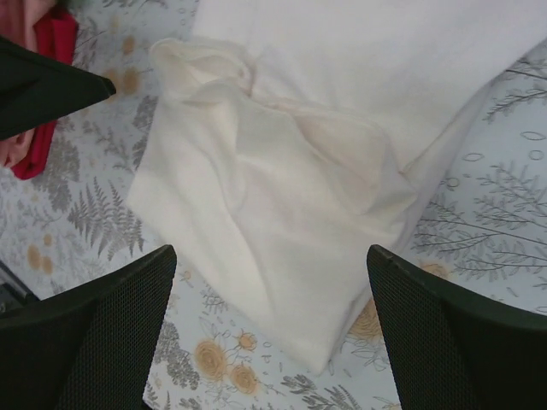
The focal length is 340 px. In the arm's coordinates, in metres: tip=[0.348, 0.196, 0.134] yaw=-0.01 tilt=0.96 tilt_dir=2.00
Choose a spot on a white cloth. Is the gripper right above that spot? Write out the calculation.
White cloth: pixel (270, 179)
Where the gripper would land: (347, 231)
Error right in the image ≈ -0.057 m
Error up in the image ≈ 0.037 m
Image right, in the arm's axes = (cos(yaw), sin(yaw)) = (cos(-0.01), sin(-0.01)) = (1.000, -0.010)
Image up, in the arm's axes = (-sin(yaw), cos(yaw)) = (0.010, 1.000)
Move = error right × image right + error up × image up = -0.057 × (1.000, -0.010) + 0.037 × (0.010, 1.000) = (-0.057, 0.038) m
New position = tip + move = (0.348, 0.196) + (-0.057, 0.038) = (0.291, 0.234) m
Distance to move = √((-0.057)² + 0.038²) = 0.069 m
Lined up (within 0.02 m)? 0.069 ≥ 0.02, so no
